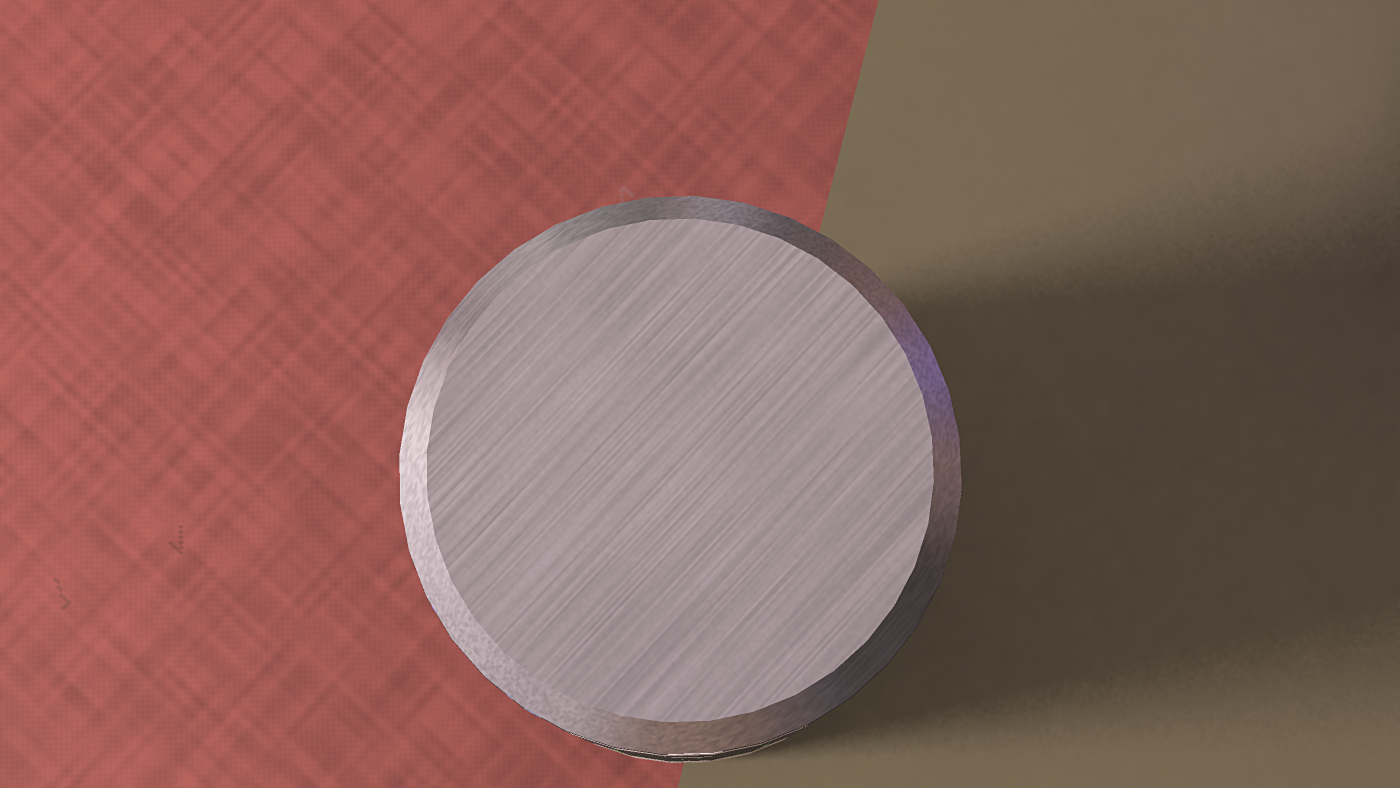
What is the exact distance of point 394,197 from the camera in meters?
0.450

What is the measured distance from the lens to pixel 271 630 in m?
0.438

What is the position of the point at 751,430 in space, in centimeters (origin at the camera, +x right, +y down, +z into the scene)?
(0.7, 0.5, 33.1)

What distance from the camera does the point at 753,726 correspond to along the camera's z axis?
0.327 m

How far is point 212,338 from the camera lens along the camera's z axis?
0.446 metres

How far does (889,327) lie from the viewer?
1.094ft

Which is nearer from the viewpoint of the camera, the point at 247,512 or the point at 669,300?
the point at 669,300

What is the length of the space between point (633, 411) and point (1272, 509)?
0.505 feet

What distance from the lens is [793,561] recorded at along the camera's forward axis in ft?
1.078

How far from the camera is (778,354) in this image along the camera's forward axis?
1.092ft

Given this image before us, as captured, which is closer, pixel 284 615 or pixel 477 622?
pixel 477 622

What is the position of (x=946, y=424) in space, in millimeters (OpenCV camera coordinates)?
(32, 4, 334)

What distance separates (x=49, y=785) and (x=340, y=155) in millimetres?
120

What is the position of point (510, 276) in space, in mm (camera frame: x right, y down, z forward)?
(-25, -15, 335)

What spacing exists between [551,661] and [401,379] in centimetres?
12.8

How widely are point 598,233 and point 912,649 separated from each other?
0.427ft

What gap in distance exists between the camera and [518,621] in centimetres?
32.7

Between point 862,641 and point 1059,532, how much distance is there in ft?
0.394

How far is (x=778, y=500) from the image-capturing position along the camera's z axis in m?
0.330

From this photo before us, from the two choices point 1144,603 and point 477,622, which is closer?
point 477,622

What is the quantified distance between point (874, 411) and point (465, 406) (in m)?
0.053
